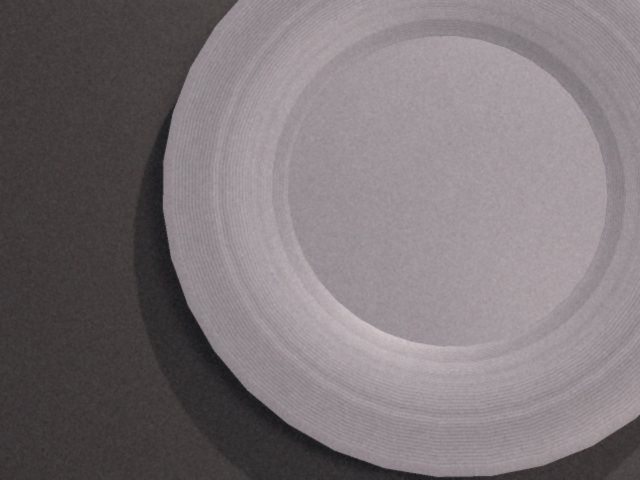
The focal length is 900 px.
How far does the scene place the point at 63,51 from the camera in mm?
330

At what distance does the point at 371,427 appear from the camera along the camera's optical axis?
0.29 m

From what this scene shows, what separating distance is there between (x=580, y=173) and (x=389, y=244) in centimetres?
7.2

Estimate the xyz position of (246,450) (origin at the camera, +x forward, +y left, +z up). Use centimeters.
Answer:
(30.4, 2.5, -7.1)

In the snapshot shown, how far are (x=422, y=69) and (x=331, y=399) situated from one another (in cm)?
12.2

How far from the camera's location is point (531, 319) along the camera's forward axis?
1.009 ft

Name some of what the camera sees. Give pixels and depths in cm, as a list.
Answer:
- plate [418, 222]: 31.4 cm

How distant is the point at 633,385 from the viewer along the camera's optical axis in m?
0.29

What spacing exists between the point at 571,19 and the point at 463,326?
0.12m

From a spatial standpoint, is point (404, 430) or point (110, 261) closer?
point (404, 430)

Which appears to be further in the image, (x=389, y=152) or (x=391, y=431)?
(x=389, y=152)

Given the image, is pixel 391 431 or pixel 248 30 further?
pixel 248 30

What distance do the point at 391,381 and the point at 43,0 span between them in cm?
18.9

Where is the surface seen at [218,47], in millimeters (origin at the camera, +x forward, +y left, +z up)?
(315, 36, 68)

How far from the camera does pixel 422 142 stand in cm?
31.9

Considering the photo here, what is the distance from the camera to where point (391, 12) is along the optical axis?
0.32 m

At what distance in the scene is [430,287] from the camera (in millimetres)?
310

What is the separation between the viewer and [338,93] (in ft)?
1.06
